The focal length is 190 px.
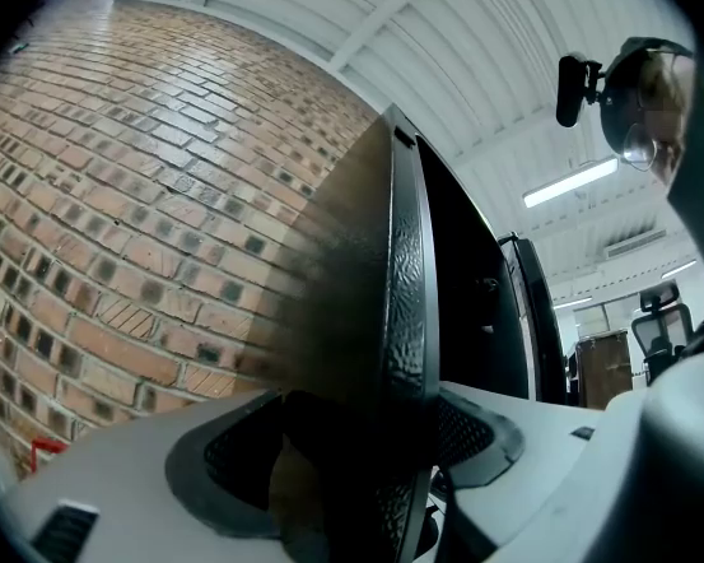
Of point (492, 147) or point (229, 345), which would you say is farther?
point (492, 147)

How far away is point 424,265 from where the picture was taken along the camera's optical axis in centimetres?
9.8

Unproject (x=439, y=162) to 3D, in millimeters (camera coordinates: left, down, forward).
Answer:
(-111, -152, 210)

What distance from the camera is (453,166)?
1680mm

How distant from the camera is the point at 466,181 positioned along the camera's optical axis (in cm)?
184.5

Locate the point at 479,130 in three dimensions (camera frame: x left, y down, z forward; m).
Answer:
(-1.208, -1.462, 1.366)

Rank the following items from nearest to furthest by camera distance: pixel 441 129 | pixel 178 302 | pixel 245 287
1. pixel 178 302
2. pixel 245 287
3. pixel 441 129

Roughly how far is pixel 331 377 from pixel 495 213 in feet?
9.55

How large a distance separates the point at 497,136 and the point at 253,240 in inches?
90.24

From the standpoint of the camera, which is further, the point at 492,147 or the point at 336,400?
the point at 492,147

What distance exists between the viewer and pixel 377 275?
0.09 metres

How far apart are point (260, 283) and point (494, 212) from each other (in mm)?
2814

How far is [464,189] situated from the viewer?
24.3 centimetres

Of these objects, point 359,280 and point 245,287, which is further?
point 245,287

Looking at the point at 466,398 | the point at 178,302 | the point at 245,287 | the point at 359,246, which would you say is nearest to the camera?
the point at 466,398

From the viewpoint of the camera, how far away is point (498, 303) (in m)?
0.31

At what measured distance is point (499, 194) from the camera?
6.081 ft

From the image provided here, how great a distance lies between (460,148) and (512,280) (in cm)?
201.2

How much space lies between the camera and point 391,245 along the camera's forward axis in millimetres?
95

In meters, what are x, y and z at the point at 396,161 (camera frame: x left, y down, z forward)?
(-0.031, -0.084, 0.121)

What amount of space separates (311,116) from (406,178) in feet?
2.81

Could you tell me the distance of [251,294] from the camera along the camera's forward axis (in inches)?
14.51

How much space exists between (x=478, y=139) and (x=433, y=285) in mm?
2289
